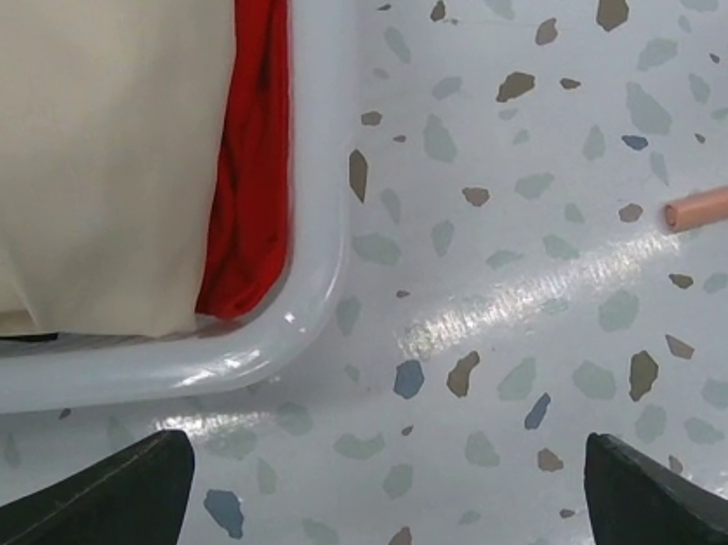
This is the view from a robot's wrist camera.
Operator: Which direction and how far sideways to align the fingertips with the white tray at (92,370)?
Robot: Something like 7.2 cm left.
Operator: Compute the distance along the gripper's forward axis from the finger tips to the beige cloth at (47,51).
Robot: 7.0 cm more.
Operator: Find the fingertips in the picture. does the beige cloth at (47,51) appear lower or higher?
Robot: The beige cloth at (47,51) is higher in the picture.
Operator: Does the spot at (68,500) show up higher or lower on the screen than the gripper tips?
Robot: The spot at (68,500) is lower in the photo.
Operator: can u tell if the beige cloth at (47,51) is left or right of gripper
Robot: Left, that's it.
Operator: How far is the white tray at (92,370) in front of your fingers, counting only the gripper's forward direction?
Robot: Roughly 2.3 cm ahead of the tips.
